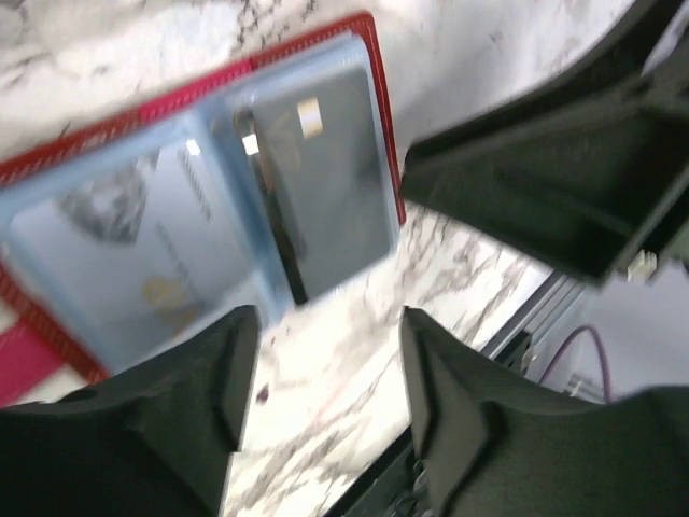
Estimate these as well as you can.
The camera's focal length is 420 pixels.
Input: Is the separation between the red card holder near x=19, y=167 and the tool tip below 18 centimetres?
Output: yes
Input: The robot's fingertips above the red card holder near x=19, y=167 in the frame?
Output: no
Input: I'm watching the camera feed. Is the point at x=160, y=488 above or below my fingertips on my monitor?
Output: below
